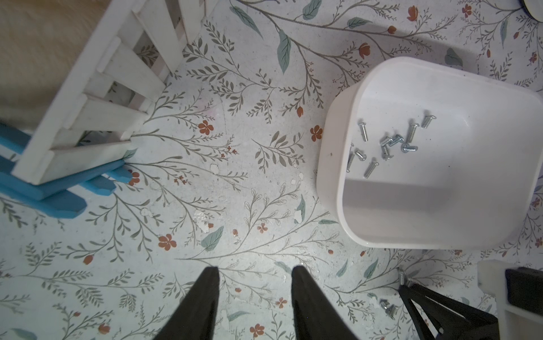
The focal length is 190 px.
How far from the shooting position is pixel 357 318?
0.898 feet

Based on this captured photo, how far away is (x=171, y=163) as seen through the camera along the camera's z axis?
20.0 centimetres

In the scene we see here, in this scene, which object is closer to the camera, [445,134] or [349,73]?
[349,73]

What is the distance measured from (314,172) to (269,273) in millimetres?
130

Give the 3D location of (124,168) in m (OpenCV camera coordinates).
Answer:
(-0.133, -0.001, 0.189)

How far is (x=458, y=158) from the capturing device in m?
0.260

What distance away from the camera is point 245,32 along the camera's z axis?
194 mm

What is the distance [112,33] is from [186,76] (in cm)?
10.2

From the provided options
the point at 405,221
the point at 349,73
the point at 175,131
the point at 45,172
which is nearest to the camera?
the point at 45,172

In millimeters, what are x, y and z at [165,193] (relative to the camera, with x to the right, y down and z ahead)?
(-99, 24, 203)

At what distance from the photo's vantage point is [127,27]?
9.5cm

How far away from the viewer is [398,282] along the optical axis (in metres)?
0.279

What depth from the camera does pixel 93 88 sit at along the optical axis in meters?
0.100

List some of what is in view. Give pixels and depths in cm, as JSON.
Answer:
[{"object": "slatted crate", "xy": [96, 97], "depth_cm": 10.5}]

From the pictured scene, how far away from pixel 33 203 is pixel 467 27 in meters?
0.444

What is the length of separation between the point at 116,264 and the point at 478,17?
512mm

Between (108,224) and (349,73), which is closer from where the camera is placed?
(108,224)

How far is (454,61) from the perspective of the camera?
243 mm
